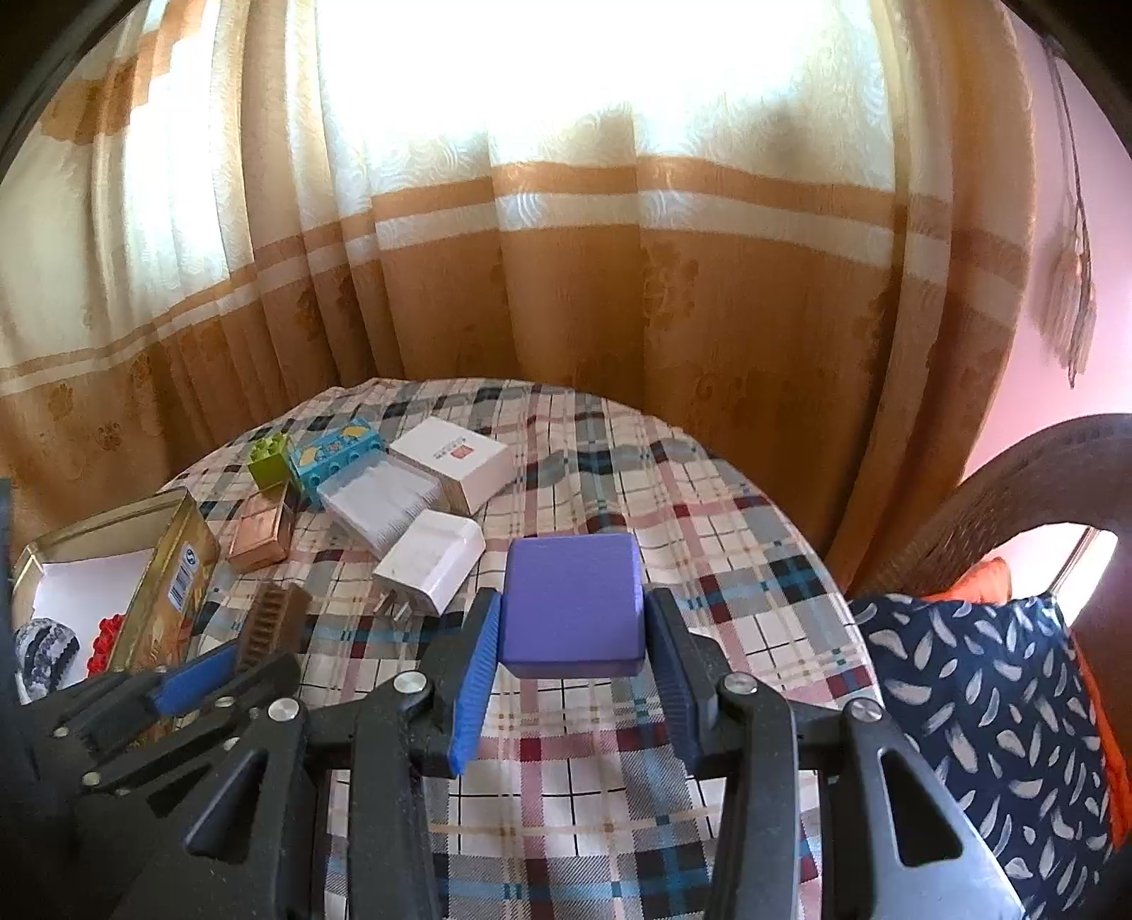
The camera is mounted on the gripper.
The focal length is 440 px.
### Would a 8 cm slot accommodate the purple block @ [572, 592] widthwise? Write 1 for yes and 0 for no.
1

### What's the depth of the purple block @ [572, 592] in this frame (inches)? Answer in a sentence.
Seen from the camera, the purple block @ [572, 592] lies at a depth of 4.5 in.

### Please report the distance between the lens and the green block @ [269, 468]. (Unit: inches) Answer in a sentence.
From where the picture was taken, the green block @ [269, 468] is about 10.1 in away.

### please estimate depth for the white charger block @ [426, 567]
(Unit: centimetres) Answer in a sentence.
From the lens, the white charger block @ [426, 567] is about 18.7 cm away.

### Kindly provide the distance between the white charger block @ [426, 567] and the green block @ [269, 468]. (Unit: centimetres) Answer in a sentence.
The white charger block @ [426, 567] and the green block @ [269, 468] are 17.3 cm apart.

